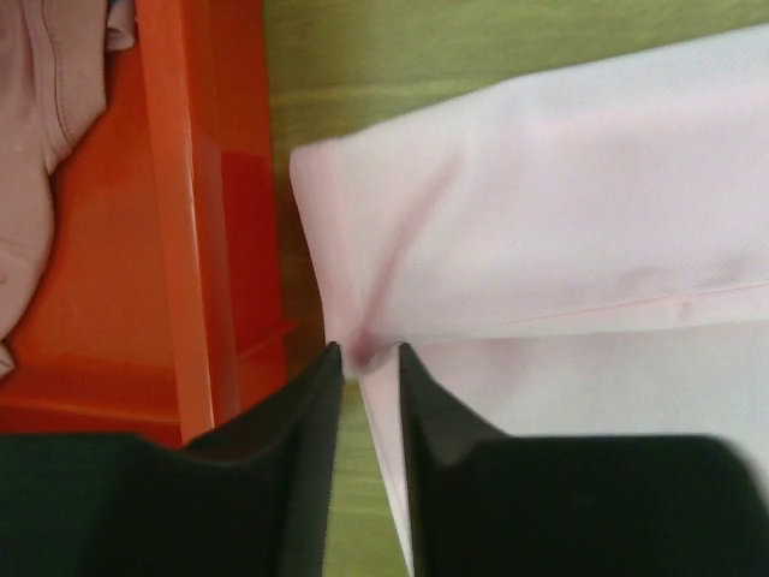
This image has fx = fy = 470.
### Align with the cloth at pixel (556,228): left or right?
right

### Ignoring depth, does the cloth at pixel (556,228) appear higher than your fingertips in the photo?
yes

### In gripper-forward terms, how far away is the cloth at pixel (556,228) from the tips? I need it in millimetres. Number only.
46

